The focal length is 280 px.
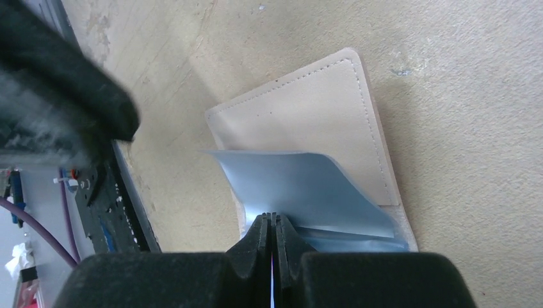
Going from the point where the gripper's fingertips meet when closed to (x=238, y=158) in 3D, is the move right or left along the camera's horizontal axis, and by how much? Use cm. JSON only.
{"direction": "left", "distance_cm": 2.1}

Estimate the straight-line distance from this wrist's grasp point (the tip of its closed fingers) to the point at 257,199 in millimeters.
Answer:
16

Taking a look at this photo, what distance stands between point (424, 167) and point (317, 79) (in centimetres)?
6.2

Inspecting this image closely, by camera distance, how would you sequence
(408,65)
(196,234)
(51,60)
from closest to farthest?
(51,60)
(408,65)
(196,234)

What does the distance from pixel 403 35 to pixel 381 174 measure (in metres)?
0.057

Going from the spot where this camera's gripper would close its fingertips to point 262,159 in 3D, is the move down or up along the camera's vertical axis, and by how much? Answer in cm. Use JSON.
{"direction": "up", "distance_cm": 2.5}

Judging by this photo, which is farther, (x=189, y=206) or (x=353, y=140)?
(x=189, y=206)

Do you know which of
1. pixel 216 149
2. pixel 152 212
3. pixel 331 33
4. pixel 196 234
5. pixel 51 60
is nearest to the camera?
pixel 51 60

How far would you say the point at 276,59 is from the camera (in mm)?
152

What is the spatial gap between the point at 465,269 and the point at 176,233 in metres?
0.204

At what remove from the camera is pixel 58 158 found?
75 millimetres

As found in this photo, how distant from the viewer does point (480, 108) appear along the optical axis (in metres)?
0.095

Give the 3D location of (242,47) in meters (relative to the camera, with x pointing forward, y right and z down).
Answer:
(0.170, -0.021, -0.068)

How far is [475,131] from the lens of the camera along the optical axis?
0.096 meters

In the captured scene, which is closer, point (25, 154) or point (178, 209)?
point (25, 154)

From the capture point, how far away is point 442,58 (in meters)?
0.102

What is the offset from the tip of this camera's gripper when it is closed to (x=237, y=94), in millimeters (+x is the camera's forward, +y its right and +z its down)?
(26, -22, -66)

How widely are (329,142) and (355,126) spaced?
15 mm

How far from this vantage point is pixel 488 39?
93 millimetres

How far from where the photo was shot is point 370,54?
0.119 metres

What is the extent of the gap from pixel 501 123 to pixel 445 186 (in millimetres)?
28

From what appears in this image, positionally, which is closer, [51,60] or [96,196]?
[51,60]

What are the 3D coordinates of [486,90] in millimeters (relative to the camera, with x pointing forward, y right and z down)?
(94, 72, -23)

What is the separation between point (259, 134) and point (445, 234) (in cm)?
10.3

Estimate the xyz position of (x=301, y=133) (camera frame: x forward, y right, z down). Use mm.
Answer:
(142, 13, -13)

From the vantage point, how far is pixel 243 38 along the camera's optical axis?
169mm

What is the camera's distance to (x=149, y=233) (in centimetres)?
26.8
